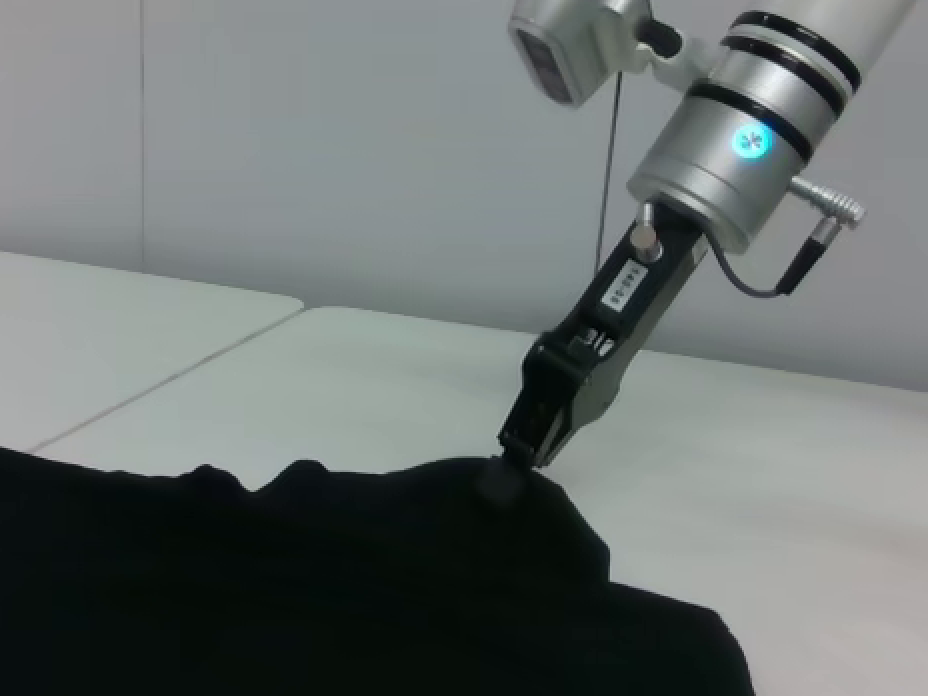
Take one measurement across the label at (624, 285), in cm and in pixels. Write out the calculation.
Real size ≈ 2.0 cm
Opposite edges: (610, 307), (638, 265)
Size in the image = √((638 - 610)² + (307 - 265)²) = 50 px
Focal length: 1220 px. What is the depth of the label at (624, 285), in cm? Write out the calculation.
Distance = focal length · real size / size in the image = 1220 · 2.0 / 50 = 48.8 cm
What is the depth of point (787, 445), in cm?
67.0
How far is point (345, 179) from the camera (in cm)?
90.8
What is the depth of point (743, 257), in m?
0.817
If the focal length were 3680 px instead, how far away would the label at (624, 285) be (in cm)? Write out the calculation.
Distance = focal length · real size / size in the image = 3680 · 2.0 / 50 = 147.2 cm
